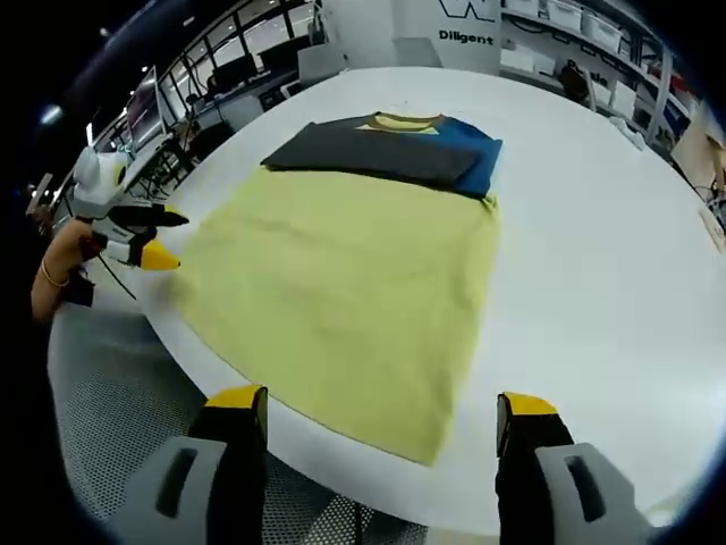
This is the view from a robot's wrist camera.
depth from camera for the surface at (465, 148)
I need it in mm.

Its depth is about 266 millimeters.

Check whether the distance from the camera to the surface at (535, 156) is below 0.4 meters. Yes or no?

yes

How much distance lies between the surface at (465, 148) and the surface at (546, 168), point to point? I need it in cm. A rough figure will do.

12 centimeters or so.

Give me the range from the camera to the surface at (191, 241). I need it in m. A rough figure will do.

Looks like 0.27 meters.

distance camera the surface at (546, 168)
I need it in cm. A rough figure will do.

Depth: 24 centimeters.

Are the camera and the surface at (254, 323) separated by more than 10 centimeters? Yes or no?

yes

